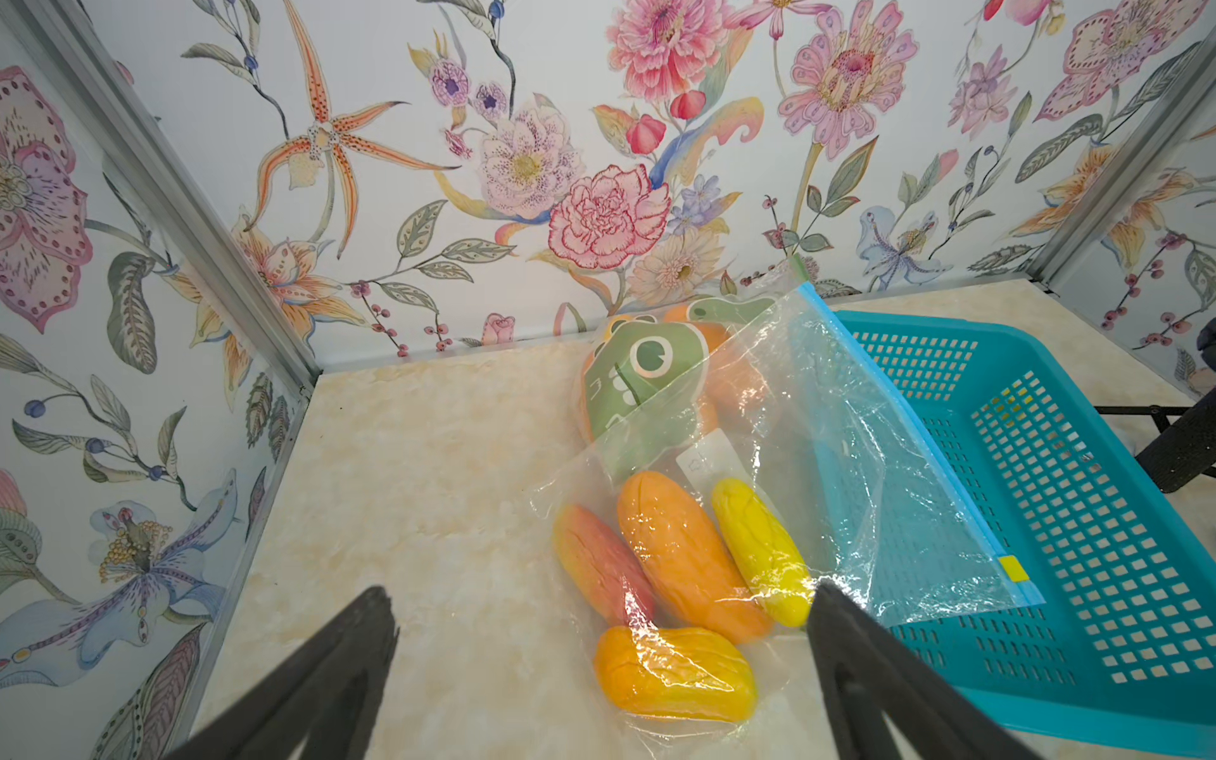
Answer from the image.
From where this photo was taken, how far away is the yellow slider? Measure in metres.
approx. 0.264 metres
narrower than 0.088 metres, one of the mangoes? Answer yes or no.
yes
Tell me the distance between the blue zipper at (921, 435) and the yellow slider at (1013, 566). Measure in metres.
approx. 0.089 metres
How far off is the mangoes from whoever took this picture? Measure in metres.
approx. 0.348 metres
